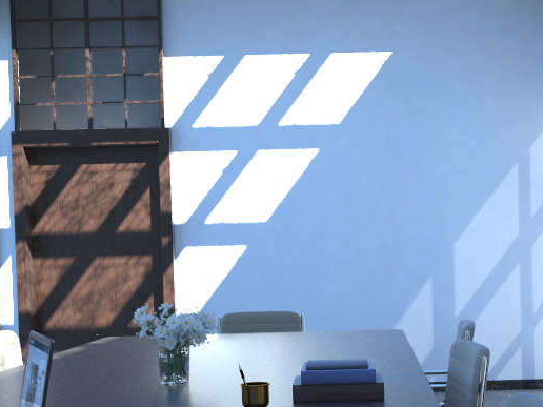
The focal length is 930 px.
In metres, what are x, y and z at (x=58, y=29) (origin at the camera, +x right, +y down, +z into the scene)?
(-1.87, -1.52, 8.70)

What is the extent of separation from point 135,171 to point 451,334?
10.6ft

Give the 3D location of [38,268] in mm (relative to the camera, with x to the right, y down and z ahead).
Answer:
(-2099, 603, 8723)

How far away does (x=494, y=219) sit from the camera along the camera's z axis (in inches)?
326

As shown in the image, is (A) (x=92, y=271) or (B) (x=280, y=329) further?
(A) (x=92, y=271)

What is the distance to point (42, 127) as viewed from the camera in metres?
8.67

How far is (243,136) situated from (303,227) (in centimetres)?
98

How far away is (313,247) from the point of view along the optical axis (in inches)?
332

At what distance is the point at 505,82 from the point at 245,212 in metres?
2.62

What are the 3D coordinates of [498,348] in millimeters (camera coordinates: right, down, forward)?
(2047, 1308, 8218)

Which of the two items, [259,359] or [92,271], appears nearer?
[259,359]

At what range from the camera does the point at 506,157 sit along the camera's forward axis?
8.30 metres

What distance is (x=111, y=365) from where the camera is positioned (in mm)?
4223

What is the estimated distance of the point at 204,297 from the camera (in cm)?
851

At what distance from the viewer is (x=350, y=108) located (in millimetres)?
8458

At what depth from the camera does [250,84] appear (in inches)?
337

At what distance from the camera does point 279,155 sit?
8.50 metres

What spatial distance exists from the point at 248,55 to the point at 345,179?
1.41m

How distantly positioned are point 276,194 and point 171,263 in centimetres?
113

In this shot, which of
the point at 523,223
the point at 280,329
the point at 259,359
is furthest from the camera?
the point at 523,223

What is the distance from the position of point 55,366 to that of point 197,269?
4.27 meters

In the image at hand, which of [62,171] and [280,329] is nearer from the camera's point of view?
[280,329]

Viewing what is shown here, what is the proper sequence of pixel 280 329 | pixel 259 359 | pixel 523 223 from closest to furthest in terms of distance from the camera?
pixel 259 359 < pixel 280 329 < pixel 523 223
